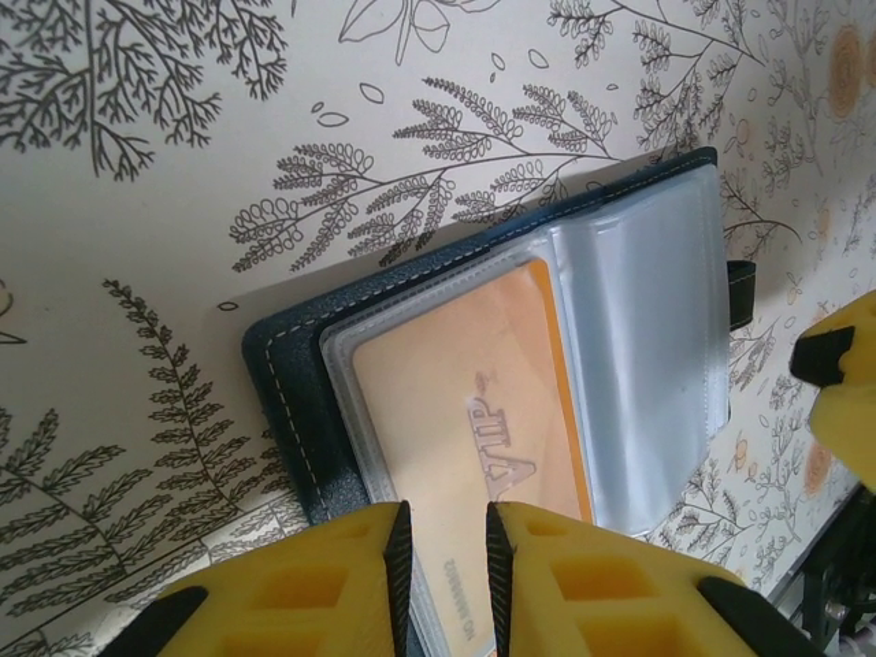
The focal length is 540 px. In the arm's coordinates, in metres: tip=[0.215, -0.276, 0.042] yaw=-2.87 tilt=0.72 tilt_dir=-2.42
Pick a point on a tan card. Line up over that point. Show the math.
Tan card: at (463, 386)
Going straight down, the gripper lands at: (395, 487)
Offset right in the image ~ 0.017 m
Offset up in the image ~ 0.018 m
Image right, in the arm's axes = (cos(yaw), sin(yaw)) = (cos(-2.87), sin(-2.87)) = (-0.963, -0.268)
Image up, in the arm's axes = (-sin(yaw), cos(yaw)) = (0.268, -0.963)
Move = offset right * image right + offset up * image up = 0.017 * (-0.963, -0.268) + 0.018 * (0.268, -0.963) = (-0.012, -0.022) m
New position = tip + move = (0.215, -0.276) + (-0.012, -0.022) = (0.203, -0.298) m
Distance to move = sqrt((-0.012)**2 + (-0.022)**2) = 0.025 m
Lined up before the move (within 0.02 m)? 0.025 >= 0.02, so no
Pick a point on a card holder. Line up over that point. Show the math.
Card holder: at (537, 362)
Going straight down, the gripper lands at: (395, 487)
Offset right in the image ~ 0.040 m
Offset up in the image ~ 0.020 m
Image right, in the arm's axes = (cos(yaw), sin(yaw)) = (cos(-2.87), sin(-2.87)) = (-0.963, -0.268)
Image up, in the arm's axes = (-sin(yaw), cos(yaw)) = (0.268, -0.963)
Move = offset right * image right + offset up * image up = 0.040 * (-0.963, -0.268) + 0.020 * (0.268, -0.963) = (-0.033, -0.030) m
New position = tip + move = (0.215, -0.276) + (-0.033, -0.030) = (0.182, -0.306) m
Distance to move = sqrt((-0.033)**2 + (-0.030)**2) = 0.045 m
Lined up before the move (within 0.02 m)? 0.045 >= 0.02, so no
